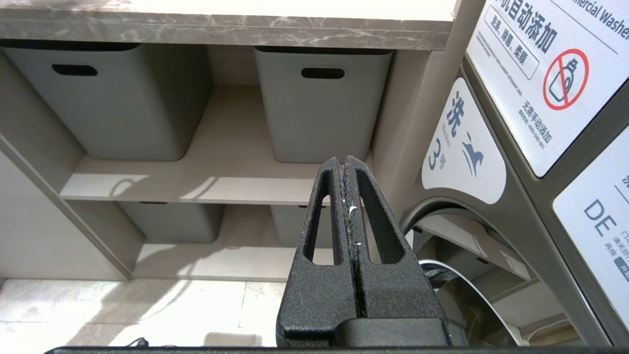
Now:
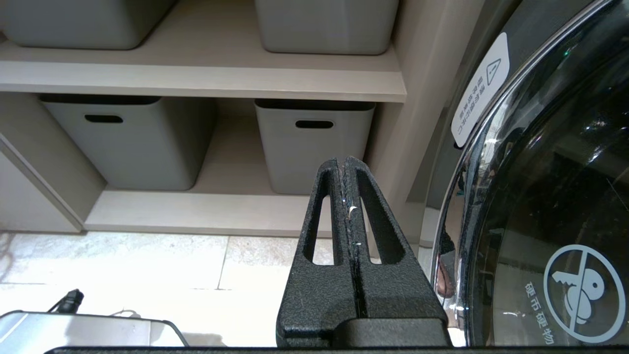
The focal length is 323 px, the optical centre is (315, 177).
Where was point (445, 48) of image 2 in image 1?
[397, 192]
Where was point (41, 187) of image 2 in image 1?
[105, 252]
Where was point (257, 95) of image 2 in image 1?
[272, 201]
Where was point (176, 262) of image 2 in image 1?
[205, 304]
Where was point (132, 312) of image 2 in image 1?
[172, 345]
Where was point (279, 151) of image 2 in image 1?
[286, 220]
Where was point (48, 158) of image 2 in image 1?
[110, 230]
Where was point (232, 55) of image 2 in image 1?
[252, 165]
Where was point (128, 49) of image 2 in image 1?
[176, 160]
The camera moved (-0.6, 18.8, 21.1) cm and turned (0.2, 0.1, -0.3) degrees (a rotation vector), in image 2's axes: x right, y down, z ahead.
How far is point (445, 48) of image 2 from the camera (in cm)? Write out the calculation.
In image 1: (397, 192)
Lens distortion: small
Without the rotation = (397, 192) rotated by (-0.2, -0.1, 0.3) degrees = (396, 194)
Shift in y = 194 − 48 = 146 px
Pixels from centre = 194 − 177 = 17 px
Depth = (focal length × move down − pixels from centre × move ahead) / shift = (323 × 18.8 − 17 × 21.1) / 146 = (6072.4 − 358.7) / 146 = 5713.7 / 146 = 39.1 cm
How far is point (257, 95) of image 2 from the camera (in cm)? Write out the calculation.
In image 1: (272, 201)
Lens distortion: small
Without the rotation = (272, 201) rotated by (-0.2, -0.1, 0.3) degrees = (271, 202)
Shift in y = 202 − 95 = 107 px
Pixels from centre = 202 − 177 = 25 px
Depth = (focal length × move down − pixels from centre × move ahead) / shift = (323 × 18.8 − 25 × 21.1) / 107 = (6072.4 − 527.5) / 107 = 5544.9 / 107 = 51.8 cm
